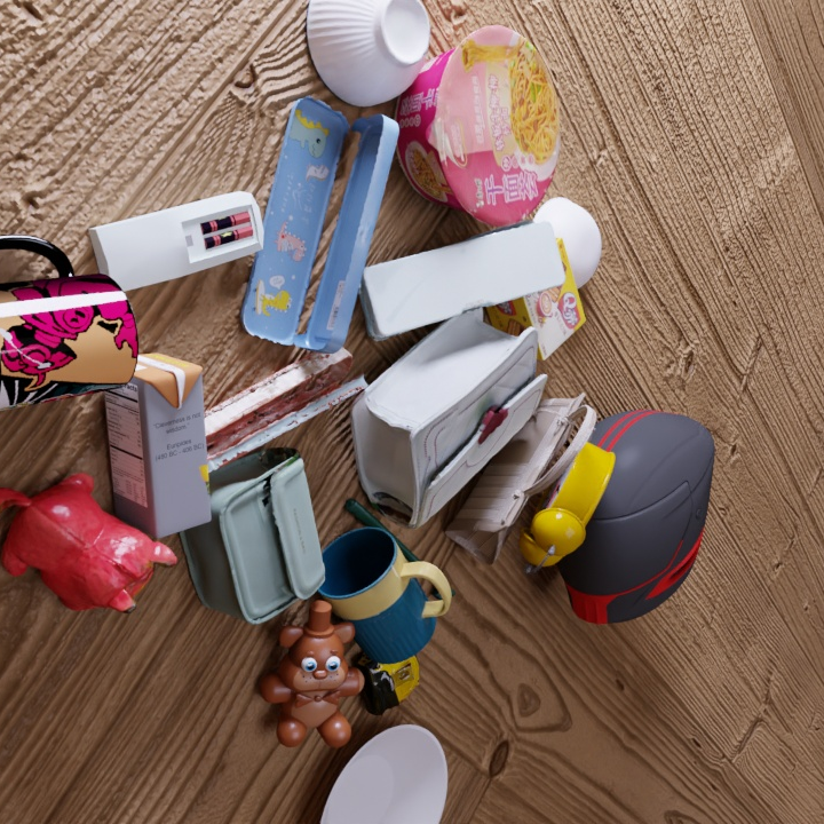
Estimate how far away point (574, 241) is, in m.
1.137
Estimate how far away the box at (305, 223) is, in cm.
87.6
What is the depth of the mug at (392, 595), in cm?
96.8
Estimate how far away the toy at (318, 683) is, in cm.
93.2
